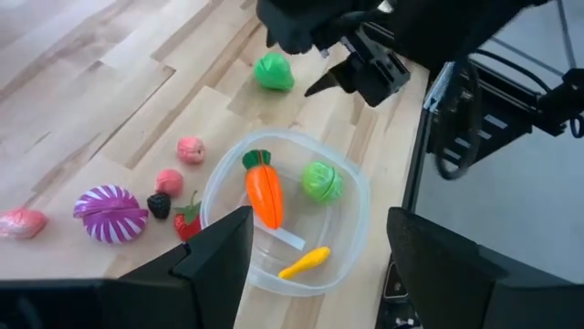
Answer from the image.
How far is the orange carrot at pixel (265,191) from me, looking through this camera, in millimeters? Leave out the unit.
318
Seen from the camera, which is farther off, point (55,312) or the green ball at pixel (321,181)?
green ball at pixel (321,181)
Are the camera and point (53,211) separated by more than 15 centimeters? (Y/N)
Y
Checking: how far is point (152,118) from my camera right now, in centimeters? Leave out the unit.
36.7
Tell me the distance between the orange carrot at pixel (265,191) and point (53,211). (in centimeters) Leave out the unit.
21.3
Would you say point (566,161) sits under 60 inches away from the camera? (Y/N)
N
